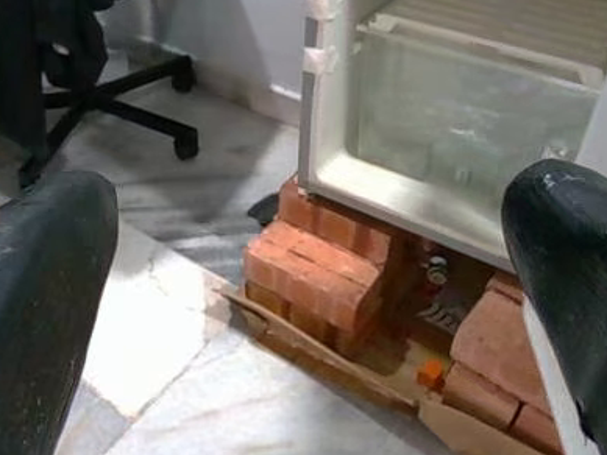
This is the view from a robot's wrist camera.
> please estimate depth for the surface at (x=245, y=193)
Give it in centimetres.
135.4
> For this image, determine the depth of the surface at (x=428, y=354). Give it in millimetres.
1045
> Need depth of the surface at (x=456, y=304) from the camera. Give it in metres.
1.123
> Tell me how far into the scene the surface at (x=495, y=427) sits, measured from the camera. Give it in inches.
34.8
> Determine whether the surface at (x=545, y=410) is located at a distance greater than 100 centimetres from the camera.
No
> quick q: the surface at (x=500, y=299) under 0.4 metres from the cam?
No
